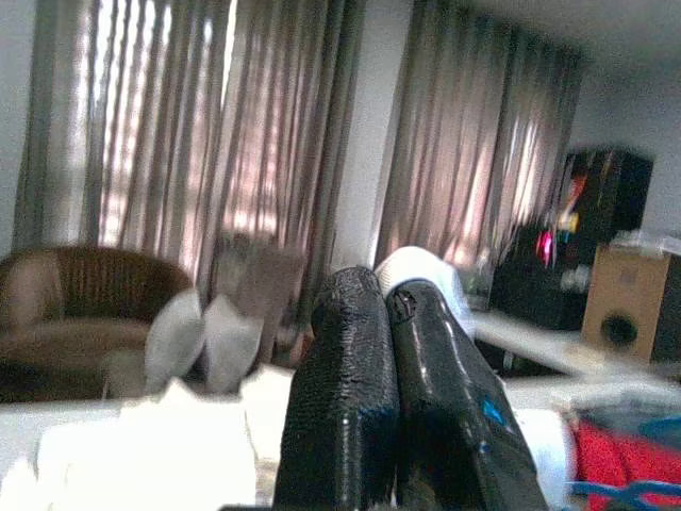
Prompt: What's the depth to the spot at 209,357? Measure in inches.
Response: That's 50.5 inches.

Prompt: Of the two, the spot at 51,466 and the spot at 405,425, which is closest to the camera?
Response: The spot at 405,425 is the nearer one.

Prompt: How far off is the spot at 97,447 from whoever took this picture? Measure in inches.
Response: About 17.5 inches from the camera.

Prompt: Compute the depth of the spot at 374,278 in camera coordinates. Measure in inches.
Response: Close to 3.5 inches.

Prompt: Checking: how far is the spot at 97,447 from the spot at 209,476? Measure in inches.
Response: Around 4.8 inches, point to point.

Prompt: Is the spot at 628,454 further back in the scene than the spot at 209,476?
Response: yes

